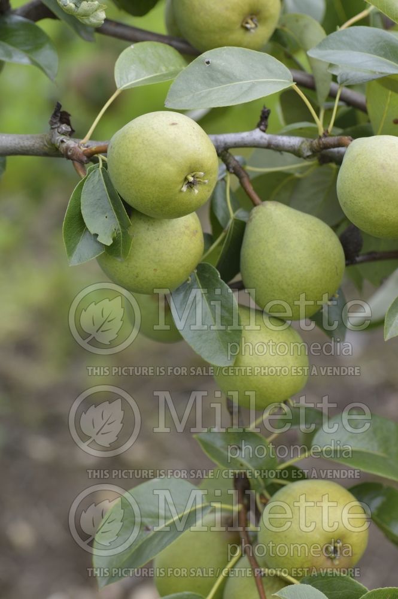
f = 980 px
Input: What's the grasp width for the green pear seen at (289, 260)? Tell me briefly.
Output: 6.4 cm or so.
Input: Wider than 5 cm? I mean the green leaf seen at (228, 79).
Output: No
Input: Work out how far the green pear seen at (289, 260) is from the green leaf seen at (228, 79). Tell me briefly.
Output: approx 11.5 cm
